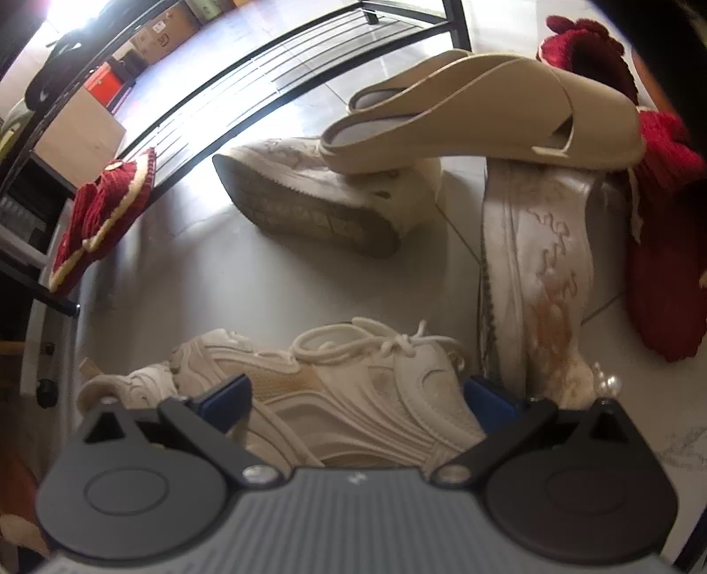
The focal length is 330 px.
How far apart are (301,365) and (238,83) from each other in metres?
0.634

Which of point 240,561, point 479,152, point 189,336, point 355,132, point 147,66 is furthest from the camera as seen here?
point 147,66

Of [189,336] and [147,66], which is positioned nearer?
[189,336]

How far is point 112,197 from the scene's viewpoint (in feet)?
0.956

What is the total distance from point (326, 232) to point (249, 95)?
1.367 ft

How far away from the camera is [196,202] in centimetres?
38.0

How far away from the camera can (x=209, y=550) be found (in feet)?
0.118

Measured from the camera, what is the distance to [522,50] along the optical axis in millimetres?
318

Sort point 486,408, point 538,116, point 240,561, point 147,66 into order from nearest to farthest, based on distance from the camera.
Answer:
point 240,561
point 486,408
point 538,116
point 147,66

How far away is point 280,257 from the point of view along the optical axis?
0.285 metres

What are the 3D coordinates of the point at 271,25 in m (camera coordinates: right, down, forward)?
(-0.276, -0.894, 0.753)

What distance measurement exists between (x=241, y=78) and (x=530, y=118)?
619mm

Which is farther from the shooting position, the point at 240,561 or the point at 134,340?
the point at 134,340

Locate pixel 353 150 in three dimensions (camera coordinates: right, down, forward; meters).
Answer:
(-0.002, -0.094, 0.189)

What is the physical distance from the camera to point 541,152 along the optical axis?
15.1cm

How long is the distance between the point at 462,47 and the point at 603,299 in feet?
1.237

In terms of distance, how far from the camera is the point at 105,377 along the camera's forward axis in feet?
0.607

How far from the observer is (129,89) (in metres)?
1.389

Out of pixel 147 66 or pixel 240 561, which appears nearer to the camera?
pixel 240 561

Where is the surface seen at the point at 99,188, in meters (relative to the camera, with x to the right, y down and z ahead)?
(-0.383, -0.167, 0.354)

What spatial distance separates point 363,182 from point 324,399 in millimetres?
141

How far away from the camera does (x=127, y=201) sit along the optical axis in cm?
29.5

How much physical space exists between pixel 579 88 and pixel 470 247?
0.140 meters
